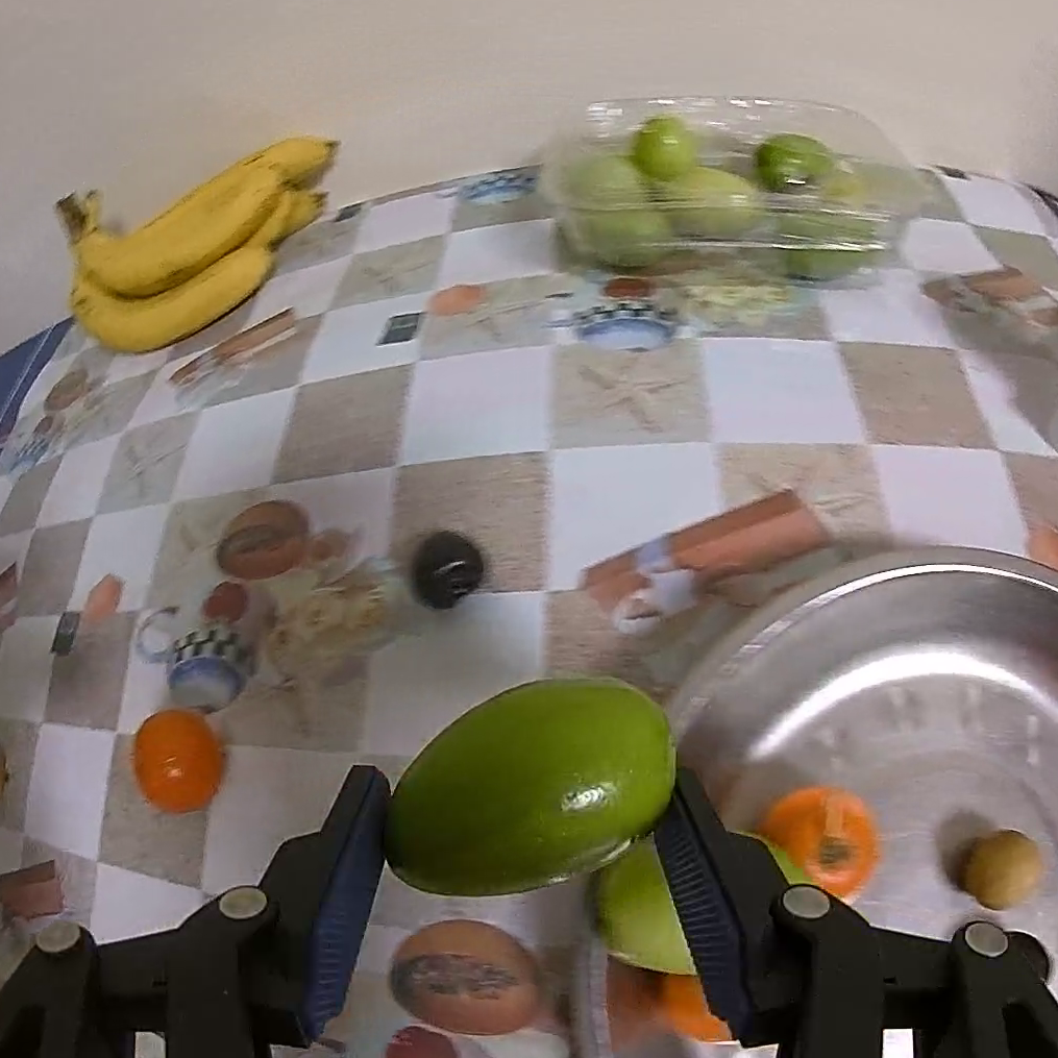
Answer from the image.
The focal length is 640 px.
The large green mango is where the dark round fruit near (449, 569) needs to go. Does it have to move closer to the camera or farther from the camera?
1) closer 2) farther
1
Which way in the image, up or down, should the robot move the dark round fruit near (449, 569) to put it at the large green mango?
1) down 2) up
1
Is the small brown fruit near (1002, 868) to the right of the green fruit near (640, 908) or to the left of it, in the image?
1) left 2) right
2
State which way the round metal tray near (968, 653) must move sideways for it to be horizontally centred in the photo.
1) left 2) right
1
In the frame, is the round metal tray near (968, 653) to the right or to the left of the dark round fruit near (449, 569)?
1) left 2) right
2
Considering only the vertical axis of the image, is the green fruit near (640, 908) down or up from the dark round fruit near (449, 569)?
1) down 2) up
1
